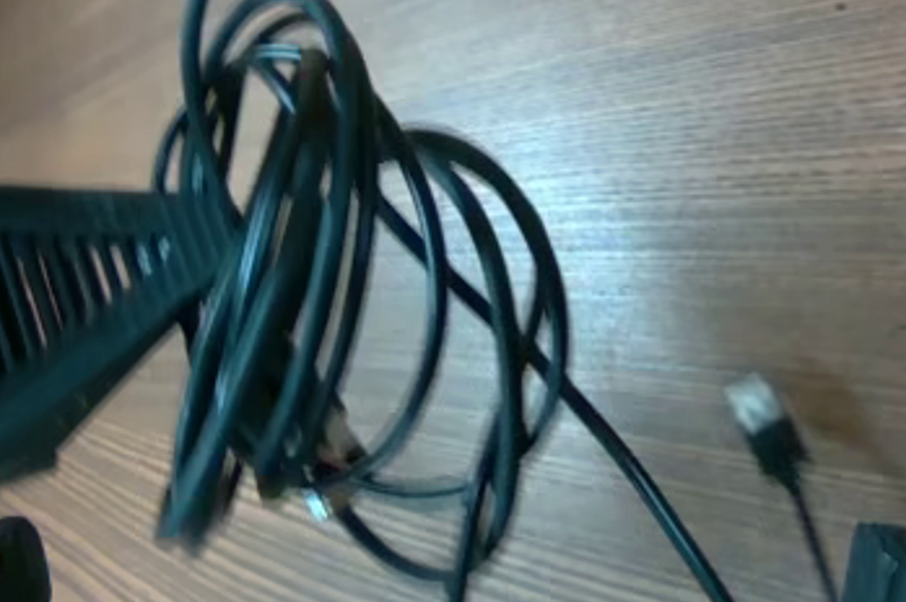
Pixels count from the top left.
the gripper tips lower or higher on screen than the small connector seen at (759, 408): lower
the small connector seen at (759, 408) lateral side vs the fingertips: right
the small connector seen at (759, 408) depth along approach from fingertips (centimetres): 14.8
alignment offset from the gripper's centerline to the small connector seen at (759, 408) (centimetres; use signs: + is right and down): 9.3, 8.2
